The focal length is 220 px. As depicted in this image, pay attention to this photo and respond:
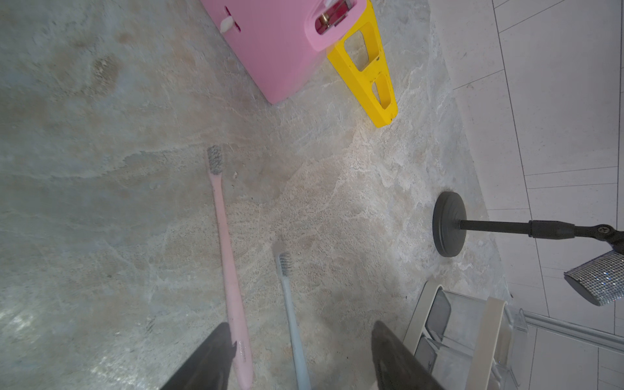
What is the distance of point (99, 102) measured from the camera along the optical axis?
127 millimetres

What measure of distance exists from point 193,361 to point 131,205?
0.108 m

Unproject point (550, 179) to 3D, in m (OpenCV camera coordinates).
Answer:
(0.527, -0.050, 0.463)

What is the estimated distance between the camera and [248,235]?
0.181 meters

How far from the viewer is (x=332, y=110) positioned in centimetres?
23.6

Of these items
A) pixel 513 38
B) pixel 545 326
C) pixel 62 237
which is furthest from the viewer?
pixel 545 326

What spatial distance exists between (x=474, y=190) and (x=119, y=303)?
2.059 ft

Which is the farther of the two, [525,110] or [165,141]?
[525,110]

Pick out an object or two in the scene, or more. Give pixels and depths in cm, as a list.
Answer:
- slotted plastic toothbrush holder [486,337]: 26.8 cm
- tabletop [101,202]: 12.8 cm
- pink plastic toothbrush [227,256]: 16.9 cm

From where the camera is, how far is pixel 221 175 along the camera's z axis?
168 mm

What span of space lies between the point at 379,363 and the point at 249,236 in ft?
0.419

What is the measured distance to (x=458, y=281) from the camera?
44.0 cm

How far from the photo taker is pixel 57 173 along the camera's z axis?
0.117m

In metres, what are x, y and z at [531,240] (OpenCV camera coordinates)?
(0.597, 0.087, 0.568)

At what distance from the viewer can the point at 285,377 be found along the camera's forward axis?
200mm

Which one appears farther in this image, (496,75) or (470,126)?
(470,126)

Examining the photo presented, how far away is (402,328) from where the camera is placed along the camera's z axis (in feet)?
1.039

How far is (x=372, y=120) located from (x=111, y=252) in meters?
0.278
